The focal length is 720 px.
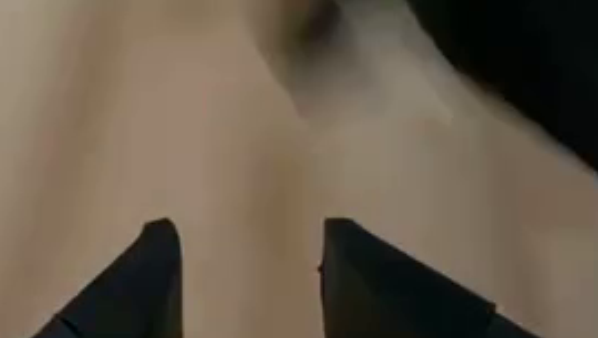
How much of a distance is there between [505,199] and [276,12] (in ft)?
0.726

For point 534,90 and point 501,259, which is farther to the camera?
point 501,259

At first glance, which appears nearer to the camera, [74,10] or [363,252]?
[363,252]

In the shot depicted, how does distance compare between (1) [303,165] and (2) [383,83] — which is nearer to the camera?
(1) [303,165]

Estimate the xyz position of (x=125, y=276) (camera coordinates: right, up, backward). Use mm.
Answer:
(-21, -13, -84)

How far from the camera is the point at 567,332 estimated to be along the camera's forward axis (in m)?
0.370

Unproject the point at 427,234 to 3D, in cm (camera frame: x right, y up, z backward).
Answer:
(6.7, -3.5, -40.8)

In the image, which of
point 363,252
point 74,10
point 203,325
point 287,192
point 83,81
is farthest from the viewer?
point 74,10

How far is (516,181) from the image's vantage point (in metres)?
0.431

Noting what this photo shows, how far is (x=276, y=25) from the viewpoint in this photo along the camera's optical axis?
0.532 m

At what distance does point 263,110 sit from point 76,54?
15.9 centimetres

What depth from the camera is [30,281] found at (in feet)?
1.290

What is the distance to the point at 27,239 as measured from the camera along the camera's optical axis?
0.413 metres

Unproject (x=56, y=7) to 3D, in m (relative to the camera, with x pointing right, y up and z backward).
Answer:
(-0.199, 0.133, -0.564)

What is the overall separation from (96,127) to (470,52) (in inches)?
12.11

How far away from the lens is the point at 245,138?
18.08 inches

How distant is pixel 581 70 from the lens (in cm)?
21.6

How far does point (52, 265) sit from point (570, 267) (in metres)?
0.275

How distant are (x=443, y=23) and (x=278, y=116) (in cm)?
25.1

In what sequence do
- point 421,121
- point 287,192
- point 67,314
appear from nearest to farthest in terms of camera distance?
1. point 67,314
2. point 287,192
3. point 421,121

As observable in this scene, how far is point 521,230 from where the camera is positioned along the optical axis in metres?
0.409

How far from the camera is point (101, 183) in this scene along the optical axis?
1.442 ft
